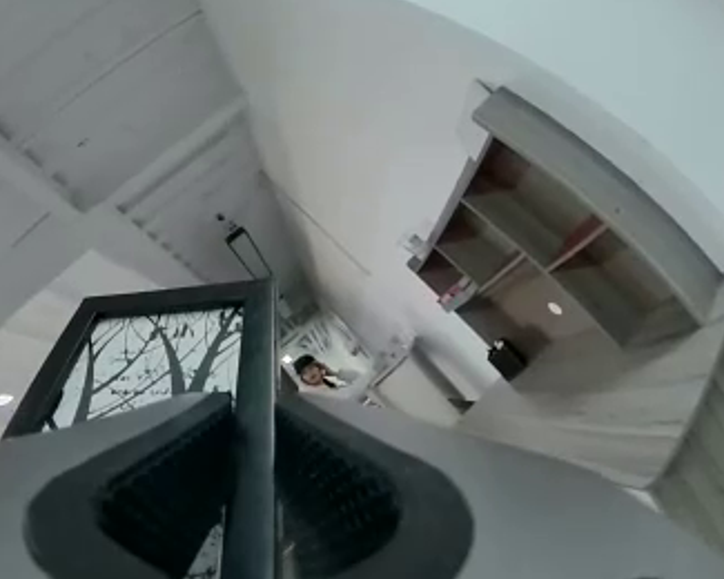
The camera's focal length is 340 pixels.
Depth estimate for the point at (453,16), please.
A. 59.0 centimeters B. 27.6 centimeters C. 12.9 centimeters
A.

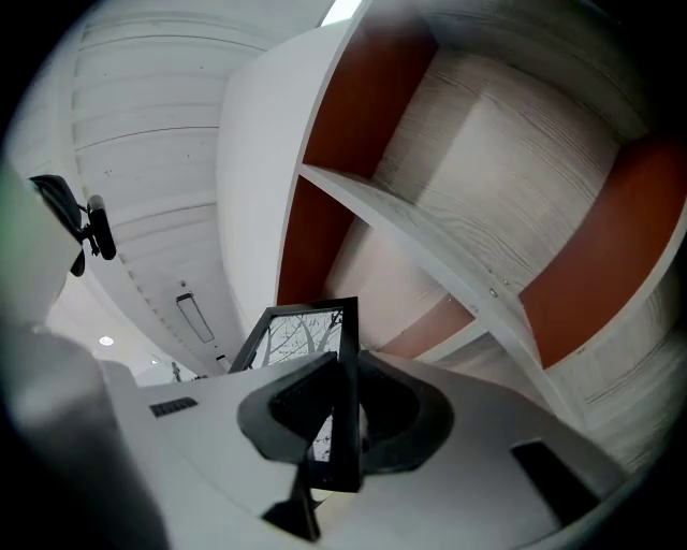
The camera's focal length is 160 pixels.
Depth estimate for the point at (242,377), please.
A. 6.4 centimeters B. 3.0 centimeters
A.

